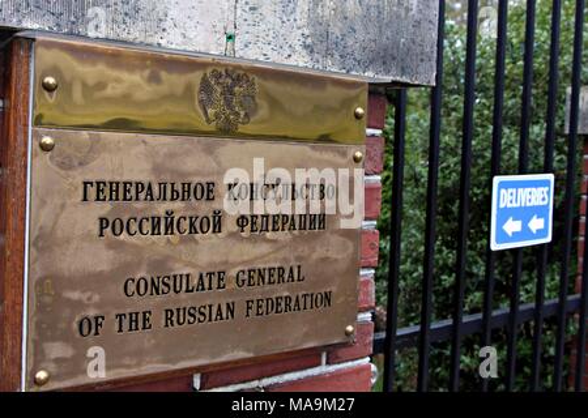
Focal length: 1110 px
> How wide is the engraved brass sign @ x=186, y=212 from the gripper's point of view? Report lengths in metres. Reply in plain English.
The real width of the engraved brass sign @ x=186, y=212 is roughly 0.58 metres.
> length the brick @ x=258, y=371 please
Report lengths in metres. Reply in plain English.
Measured along its longest side, the brick @ x=258, y=371 is about 0.21 metres.
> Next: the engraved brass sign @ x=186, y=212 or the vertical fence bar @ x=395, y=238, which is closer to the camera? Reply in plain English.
Looking at the engraved brass sign @ x=186, y=212 and the vertical fence bar @ x=395, y=238, the camera sits closer to the engraved brass sign.
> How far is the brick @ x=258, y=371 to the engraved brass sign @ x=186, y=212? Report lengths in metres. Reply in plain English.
Straight-line distance, the brick @ x=258, y=371 to the engraved brass sign @ x=186, y=212: 0.35 metres.
